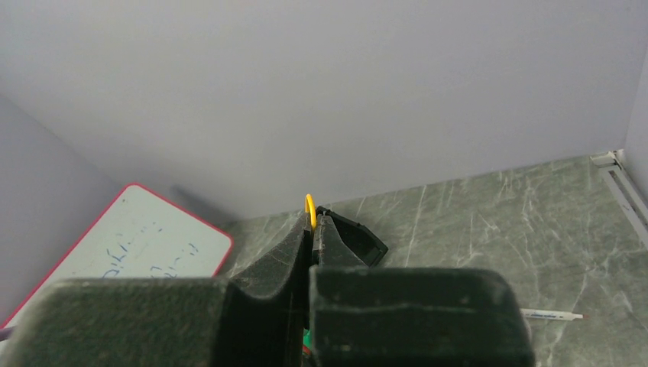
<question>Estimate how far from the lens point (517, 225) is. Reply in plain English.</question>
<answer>The camera sees point (517, 225) at a depth of 0.623 m.</answer>
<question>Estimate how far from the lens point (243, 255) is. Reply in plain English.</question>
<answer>The camera sees point (243, 255) at a depth of 0.870 m.</answer>
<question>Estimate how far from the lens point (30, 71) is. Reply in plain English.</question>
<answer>The camera sees point (30, 71) at a depth of 0.691 m.</answer>
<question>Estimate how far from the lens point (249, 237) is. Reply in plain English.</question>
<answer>The camera sees point (249, 237) at a depth of 0.910 m.</answer>
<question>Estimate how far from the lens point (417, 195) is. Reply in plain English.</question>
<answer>The camera sees point (417, 195) at a depth of 0.769 m.</answer>
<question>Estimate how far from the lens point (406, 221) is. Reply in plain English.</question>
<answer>The camera sees point (406, 221) at a depth of 0.733 m.</answer>
